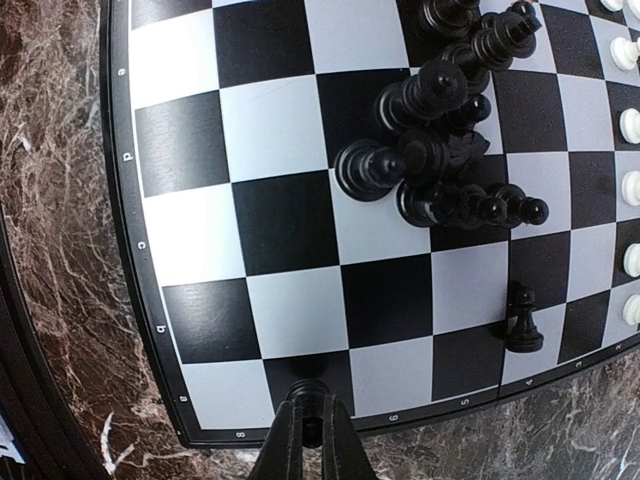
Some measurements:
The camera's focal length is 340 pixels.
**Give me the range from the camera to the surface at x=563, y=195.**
Relative to the camera, the surface at x=563, y=195 sits at a depth of 10.8 centimeters.

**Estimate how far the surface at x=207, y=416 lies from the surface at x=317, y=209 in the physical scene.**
The 3D distance between the surface at x=317, y=209 and the surface at x=207, y=416 comes to 9.3 centimeters.

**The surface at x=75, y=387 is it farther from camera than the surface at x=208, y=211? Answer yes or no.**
Yes.

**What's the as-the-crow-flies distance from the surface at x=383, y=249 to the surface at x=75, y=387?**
The actual distance between the surface at x=383, y=249 and the surface at x=75, y=387 is close to 16.7 centimeters.

